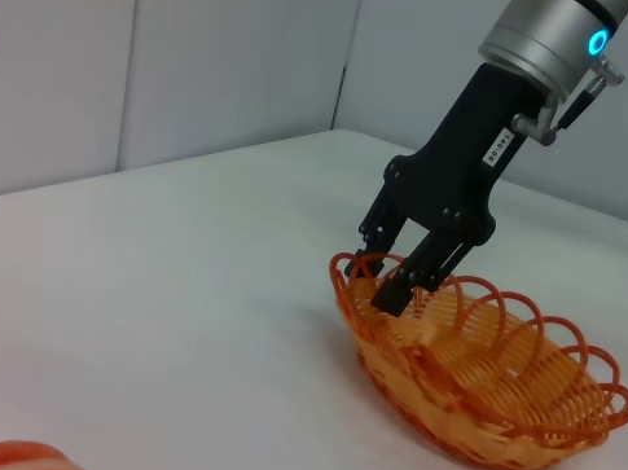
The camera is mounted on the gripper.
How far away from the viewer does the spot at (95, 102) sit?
The depth of the spot at (95, 102) is 59.4 centimetres.
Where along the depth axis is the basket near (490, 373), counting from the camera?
In this image, the depth of the basket near (490, 373) is roughly 43.6 centimetres.
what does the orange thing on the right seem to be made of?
it looks like it's made of woven wicker or plastic strands.
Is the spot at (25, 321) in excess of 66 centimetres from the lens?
no
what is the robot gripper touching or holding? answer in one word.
basket
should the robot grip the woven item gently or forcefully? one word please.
gently
